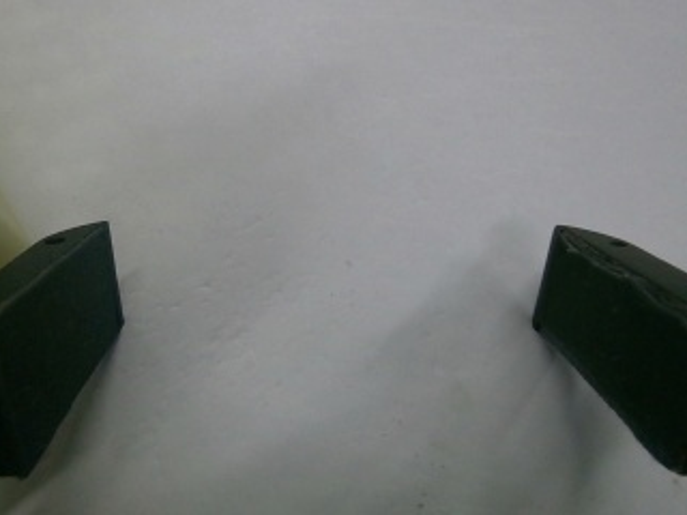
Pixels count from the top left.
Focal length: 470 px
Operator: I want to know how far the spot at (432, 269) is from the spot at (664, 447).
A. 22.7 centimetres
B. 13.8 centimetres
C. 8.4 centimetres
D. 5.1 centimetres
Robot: D
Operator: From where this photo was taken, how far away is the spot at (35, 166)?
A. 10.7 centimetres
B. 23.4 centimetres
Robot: A
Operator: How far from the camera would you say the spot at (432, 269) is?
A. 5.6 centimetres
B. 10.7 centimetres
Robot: B
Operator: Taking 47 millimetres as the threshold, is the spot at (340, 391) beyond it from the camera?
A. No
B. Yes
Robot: B
